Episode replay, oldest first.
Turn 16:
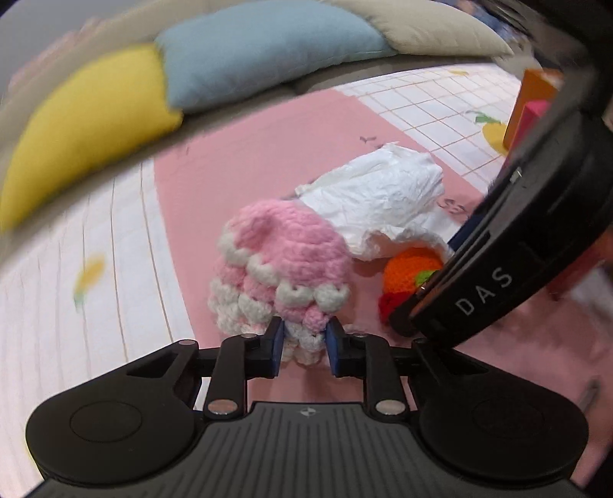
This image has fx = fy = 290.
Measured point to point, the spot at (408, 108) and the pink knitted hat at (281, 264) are 34.8cm apart.
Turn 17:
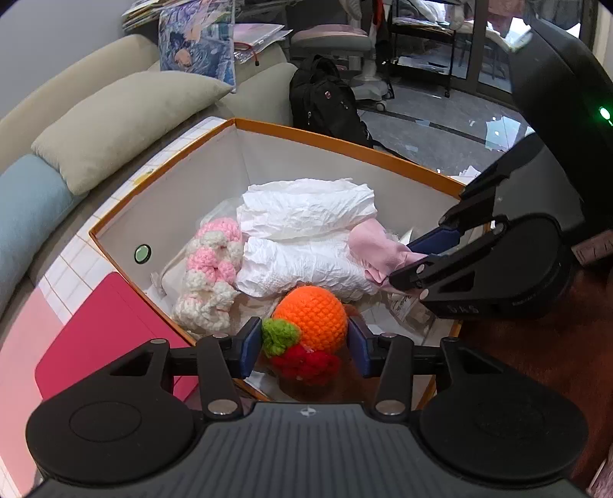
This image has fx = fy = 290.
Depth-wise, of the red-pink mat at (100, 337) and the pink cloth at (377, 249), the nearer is the red-pink mat.
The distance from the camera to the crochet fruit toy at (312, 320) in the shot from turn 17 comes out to 13.6cm.
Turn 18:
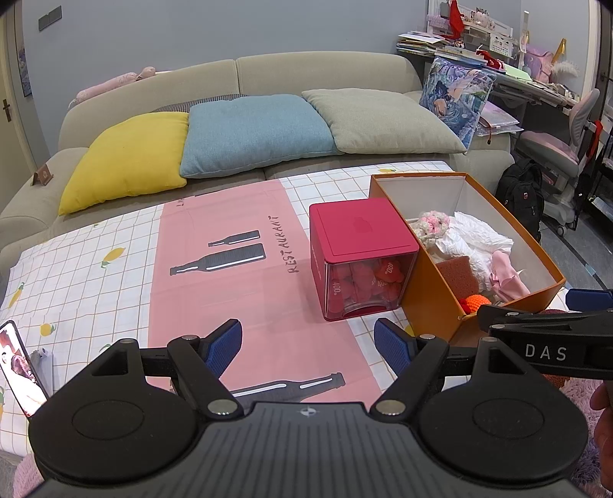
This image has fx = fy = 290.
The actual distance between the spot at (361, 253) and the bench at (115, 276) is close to 44.9cm.
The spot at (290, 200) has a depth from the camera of 60.4cm.
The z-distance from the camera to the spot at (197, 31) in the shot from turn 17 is 57.1cm.
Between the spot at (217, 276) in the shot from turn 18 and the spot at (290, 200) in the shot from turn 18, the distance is 24.0cm.
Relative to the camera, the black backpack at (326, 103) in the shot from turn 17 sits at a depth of 78.1cm.
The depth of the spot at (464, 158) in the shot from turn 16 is 28.9cm.
